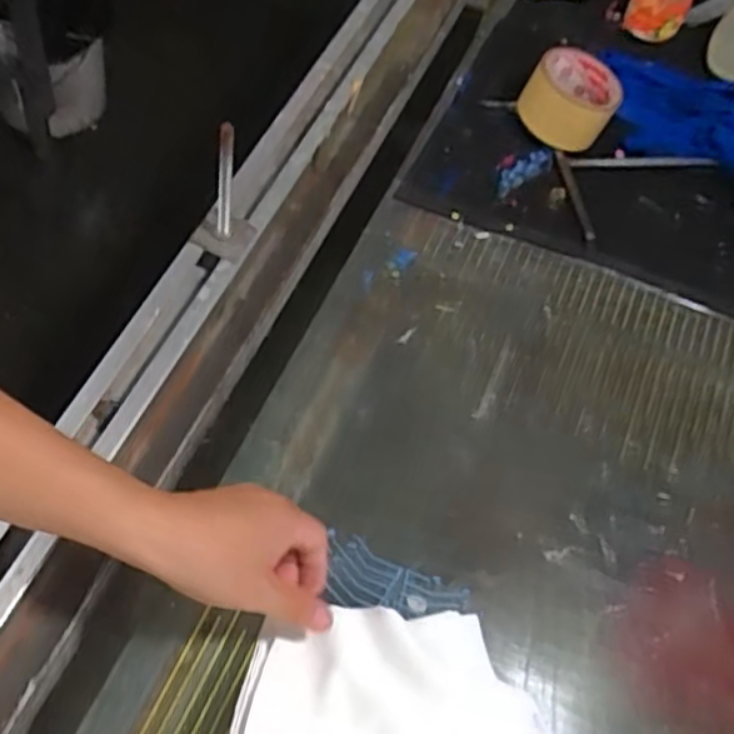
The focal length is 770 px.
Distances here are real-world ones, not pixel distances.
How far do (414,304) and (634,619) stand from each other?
0.316 meters

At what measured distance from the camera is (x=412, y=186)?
31.28 inches

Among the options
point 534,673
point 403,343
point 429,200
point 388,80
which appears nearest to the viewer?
point 534,673

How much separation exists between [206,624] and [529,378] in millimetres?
336

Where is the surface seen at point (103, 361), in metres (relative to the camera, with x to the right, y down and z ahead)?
(-0.204, -0.003, 0.582)

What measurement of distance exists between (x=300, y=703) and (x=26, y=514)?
211 millimetres

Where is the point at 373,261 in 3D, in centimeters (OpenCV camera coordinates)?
(0.2, -9.1, 72.8)

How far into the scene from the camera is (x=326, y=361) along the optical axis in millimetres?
658

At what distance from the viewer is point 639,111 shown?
35.87 inches

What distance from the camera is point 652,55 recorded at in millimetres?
996

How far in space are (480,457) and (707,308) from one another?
0.284 m

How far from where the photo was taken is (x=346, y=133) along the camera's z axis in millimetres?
813

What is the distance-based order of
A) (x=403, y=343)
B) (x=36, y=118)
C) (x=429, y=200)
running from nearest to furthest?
(x=403, y=343), (x=429, y=200), (x=36, y=118)

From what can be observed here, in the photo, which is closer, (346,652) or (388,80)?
(346,652)

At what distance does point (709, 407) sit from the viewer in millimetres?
691

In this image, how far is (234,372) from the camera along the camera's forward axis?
25.59 inches

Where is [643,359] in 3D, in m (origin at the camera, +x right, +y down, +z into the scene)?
(0.234, -0.001, 0.705)

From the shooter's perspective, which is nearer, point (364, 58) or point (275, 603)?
point (275, 603)

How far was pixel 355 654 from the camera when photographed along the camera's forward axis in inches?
19.85

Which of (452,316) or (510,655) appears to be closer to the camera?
(510,655)

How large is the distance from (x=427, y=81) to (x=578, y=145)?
178 mm

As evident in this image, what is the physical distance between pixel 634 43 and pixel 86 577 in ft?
2.816

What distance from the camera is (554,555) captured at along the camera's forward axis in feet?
1.933
